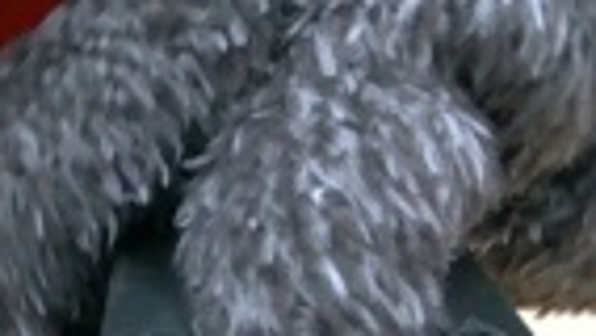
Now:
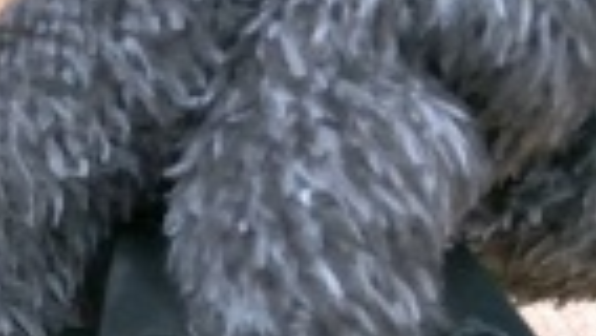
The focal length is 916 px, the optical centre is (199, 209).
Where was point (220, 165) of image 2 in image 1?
moved
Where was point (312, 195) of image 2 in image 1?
moved
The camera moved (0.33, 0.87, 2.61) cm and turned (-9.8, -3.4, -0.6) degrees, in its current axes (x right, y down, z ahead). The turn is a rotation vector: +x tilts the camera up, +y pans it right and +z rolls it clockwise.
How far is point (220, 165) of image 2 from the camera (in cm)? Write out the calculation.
Same point in image 1: it moved, so can't triangulate
Depth by eye ≈ 7.9 cm
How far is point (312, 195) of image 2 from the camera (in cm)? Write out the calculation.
Same point in image 1: it moved, so can't triangulate
Depth by eye ≈ 7.5 cm
